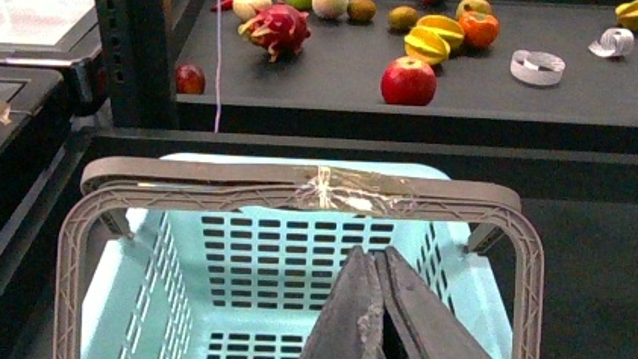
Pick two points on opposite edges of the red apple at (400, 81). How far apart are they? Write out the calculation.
Actual size: about 9.5 cm
Edges: (381, 81), (435, 81)
Size in pixels = 435 - 381 = 54 px
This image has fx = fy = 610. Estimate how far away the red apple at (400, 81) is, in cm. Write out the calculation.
Depth = focal length * actual size / size in pixels = 610 * 9.5 / 54 = 107.3 cm
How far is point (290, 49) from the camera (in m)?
1.220
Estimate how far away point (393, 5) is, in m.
1.536
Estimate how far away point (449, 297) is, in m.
0.492
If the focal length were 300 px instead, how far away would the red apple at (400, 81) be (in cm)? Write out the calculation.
Depth = focal length * actual size / size in pixels = 300 * 9.5 / 54 = 52.8 cm
